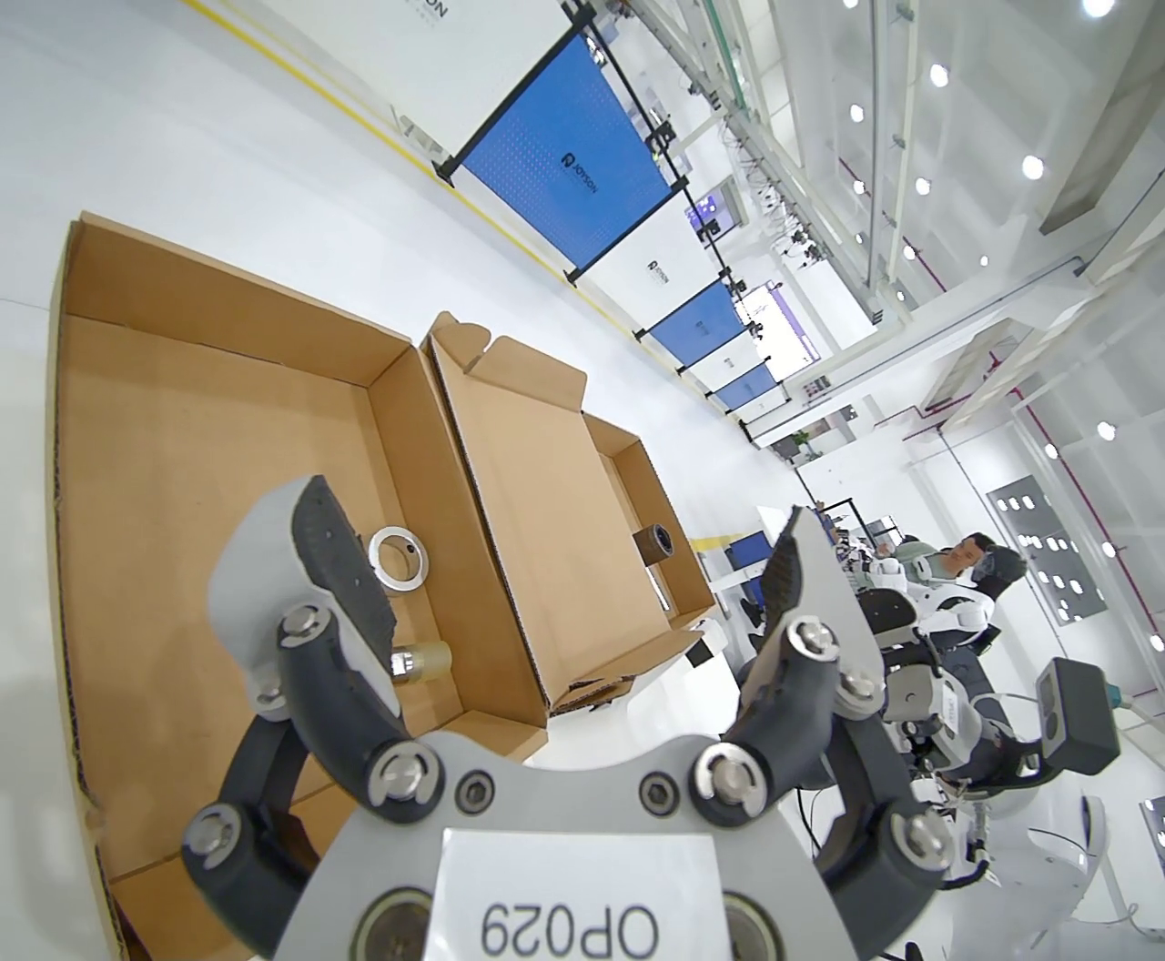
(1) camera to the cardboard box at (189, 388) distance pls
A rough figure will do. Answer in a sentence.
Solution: Looking through the camera, the cardboard box at (189, 388) is about 0.26 m away.
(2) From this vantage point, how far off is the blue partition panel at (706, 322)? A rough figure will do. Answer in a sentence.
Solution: As far as I can tell, the blue partition panel at (706, 322) is 4.62 m from the camera.
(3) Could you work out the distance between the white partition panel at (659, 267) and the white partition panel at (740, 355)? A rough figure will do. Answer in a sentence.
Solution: The distance separating the white partition panel at (659, 267) and the white partition panel at (740, 355) is roughly 2.03 m.
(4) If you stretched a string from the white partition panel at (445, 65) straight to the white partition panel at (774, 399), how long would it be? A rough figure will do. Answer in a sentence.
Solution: The distance of the white partition panel at (445, 65) from the white partition panel at (774, 399) is about 5.67 m.
